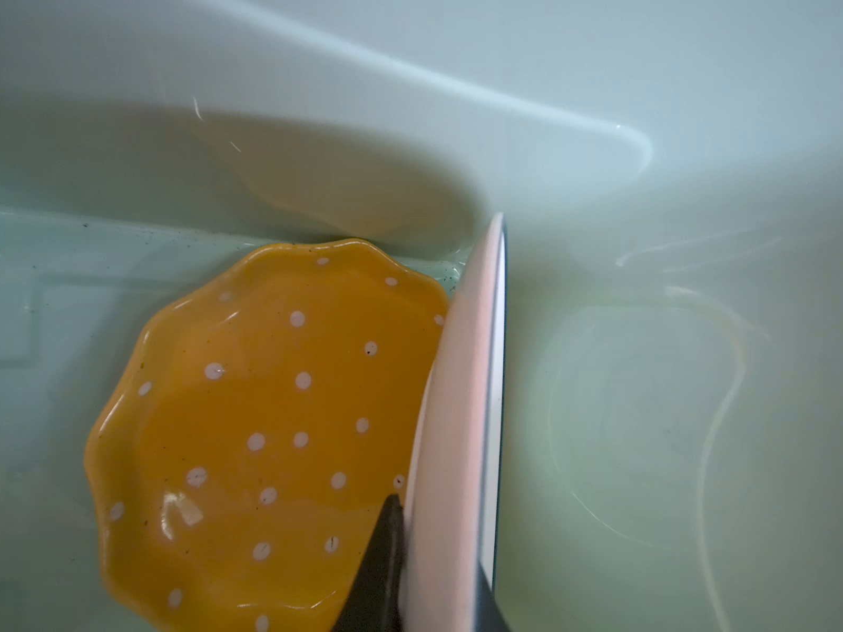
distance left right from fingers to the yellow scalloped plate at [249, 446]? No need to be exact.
left 8 centimeters

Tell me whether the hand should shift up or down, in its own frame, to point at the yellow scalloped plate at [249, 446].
down

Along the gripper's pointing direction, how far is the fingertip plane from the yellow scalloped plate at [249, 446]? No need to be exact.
6 centimeters

